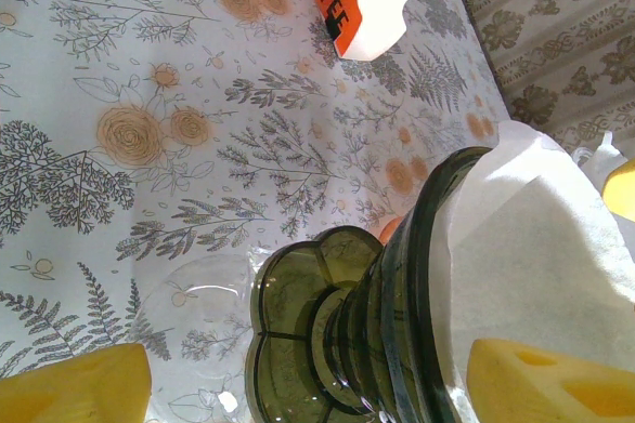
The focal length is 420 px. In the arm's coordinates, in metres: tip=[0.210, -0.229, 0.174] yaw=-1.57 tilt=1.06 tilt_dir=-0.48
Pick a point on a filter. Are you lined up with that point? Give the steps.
Filter: pixel (536, 271)
Going straight down, the gripper lands at: (104, 383)
Gap right in the image: about 0.079 m
Gap up in the image: about 0.029 m
Image right, in the arm's axes = (cos(yaw), sin(yaw)) = (cos(-1.57), sin(-1.57)) = (0.001, -1.000)
Image up, in the arm's axes = (-sin(yaw), cos(yaw)) = (1.000, 0.001)
Move = gap right * image right + gap up * image up = 0.079 * (0.001, -1.000) + 0.029 * (1.000, 0.001) = (0.029, -0.079) m
Target = tip + move = (0.210, -0.229) + (0.029, -0.079) = (0.239, -0.308) m
Distance to move = sqrt(0.029^2 + (-0.079)^2) = 0.084 m
Lined up (within 0.02 m)? 0.084 >= 0.02, so no
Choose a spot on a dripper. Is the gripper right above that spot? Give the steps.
Dripper: pixel (331, 368)
Going straight down, the gripper lands at: (104, 383)
Gap right in the image: about 0.046 m
Gap up in the image: about 0.002 m
Image right, in the arm's axes = (cos(yaw), sin(yaw)) = (cos(-1.57), sin(-1.57)) = (0.001, -1.000)
Image up, in the arm's axes = (-sin(yaw), cos(yaw)) = (1.000, 0.001)
Move = gap right * image right + gap up * image up = 0.046 * (0.001, -1.000) + 0.002 * (1.000, 0.001) = (0.002, -0.046) m
Target = tip + move = (0.210, -0.229) + (0.002, -0.046) = (0.212, -0.275) m
Distance to move = sqrt(0.002^2 + (-0.046)^2) = 0.046 m
Lined up (within 0.02 m)? 0.046 >= 0.02, so no
